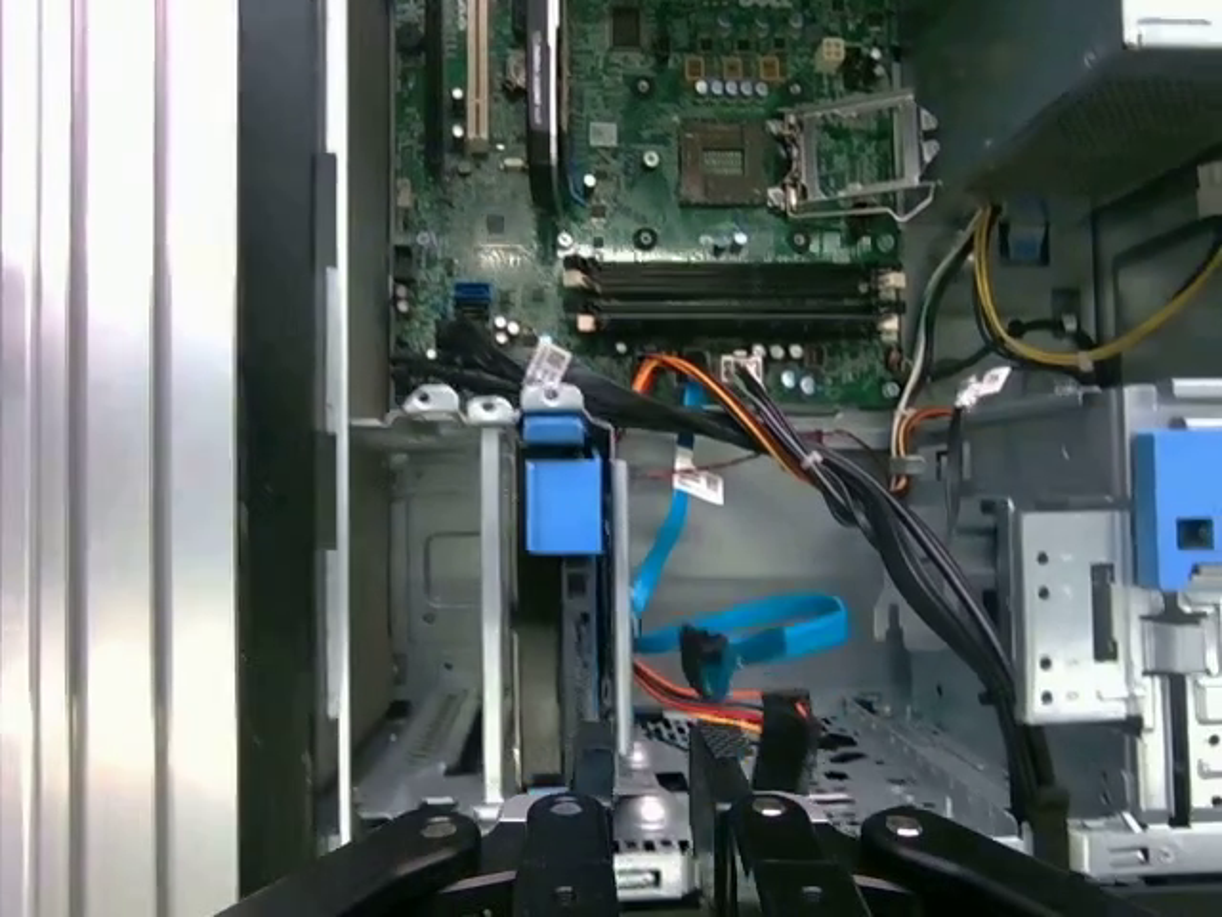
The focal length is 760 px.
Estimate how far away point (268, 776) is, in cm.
19.3
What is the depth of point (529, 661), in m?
0.220
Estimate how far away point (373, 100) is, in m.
0.323
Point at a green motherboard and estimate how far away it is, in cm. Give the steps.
Location: (680, 138)
Endpoints: (394, 205), (884, 205)
Size in the image = 884 - 394 = 490 px
Physical size ≈ 23.2 cm
Distance = focal length * physical size / size in the image = 760 * 23.2 / 490 = 36.0 cm
